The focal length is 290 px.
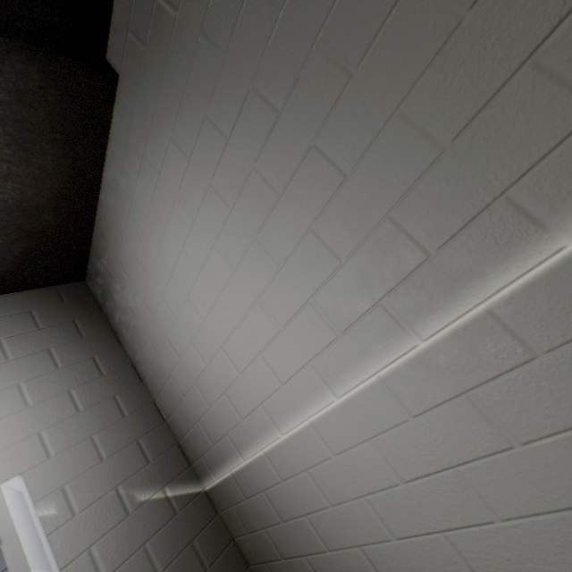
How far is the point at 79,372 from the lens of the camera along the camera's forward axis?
1920 millimetres

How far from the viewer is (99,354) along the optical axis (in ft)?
6.75

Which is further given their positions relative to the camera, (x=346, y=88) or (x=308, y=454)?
(x=308, y=454)

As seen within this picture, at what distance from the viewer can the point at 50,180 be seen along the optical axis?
162 cm

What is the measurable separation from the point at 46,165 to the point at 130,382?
56.6 inches

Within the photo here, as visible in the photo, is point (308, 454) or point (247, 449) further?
point (247, 449)

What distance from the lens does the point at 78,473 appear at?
5.25 ft

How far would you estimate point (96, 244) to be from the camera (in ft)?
6.81

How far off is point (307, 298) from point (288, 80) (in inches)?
27.9

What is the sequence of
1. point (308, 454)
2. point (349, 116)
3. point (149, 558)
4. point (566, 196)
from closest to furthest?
point (566, 196) → point (349, 116) → point (308, 454) → point (149, 558)

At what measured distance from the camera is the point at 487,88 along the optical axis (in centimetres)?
63

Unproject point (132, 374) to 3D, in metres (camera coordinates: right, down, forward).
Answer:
(-1.12, 0.65, 2.08)

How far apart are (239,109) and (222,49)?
218 mm

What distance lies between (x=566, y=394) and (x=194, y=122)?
1.49 meters

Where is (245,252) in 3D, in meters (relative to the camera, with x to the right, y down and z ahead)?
(-0.17, -0.14, 1.18)

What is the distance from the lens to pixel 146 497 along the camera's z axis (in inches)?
66.3

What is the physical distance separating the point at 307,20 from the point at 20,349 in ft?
7.71

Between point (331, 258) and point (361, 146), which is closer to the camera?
point (361, 146)

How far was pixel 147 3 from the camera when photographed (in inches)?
47.9

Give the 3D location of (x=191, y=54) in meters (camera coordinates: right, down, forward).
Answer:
(-0.37, -0.91, 1.13)

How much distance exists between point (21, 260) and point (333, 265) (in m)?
2.12

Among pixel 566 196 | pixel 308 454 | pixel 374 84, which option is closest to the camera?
pixel 566 196

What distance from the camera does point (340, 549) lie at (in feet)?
3.99
